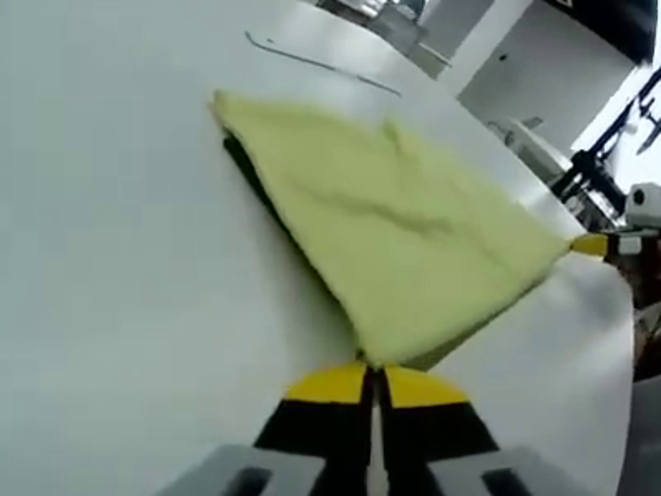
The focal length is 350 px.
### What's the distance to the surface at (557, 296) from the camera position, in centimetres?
31.3

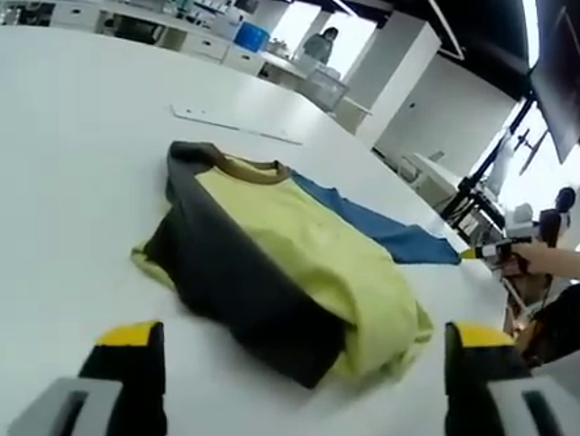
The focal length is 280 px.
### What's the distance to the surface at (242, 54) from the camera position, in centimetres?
213.3

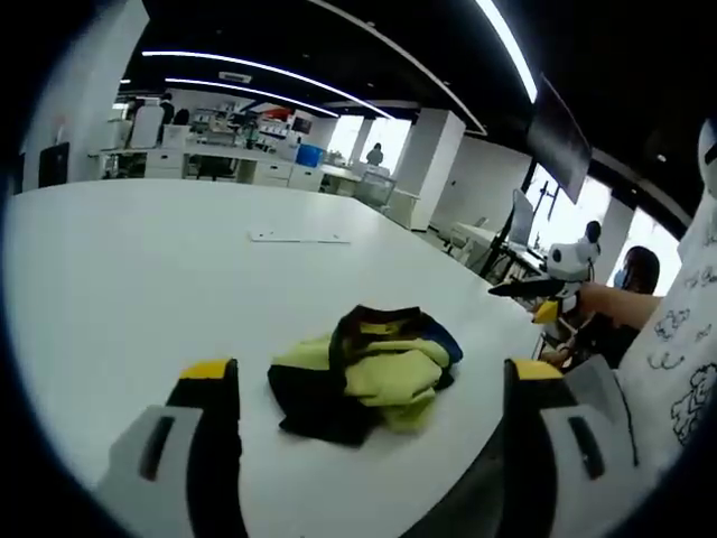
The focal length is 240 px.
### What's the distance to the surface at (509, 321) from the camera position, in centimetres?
57.3

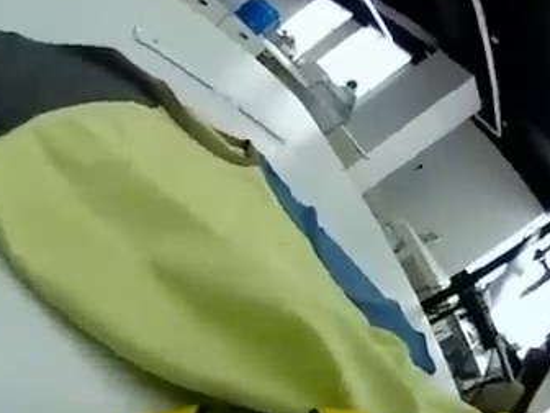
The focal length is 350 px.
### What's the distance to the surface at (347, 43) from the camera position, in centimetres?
597.9

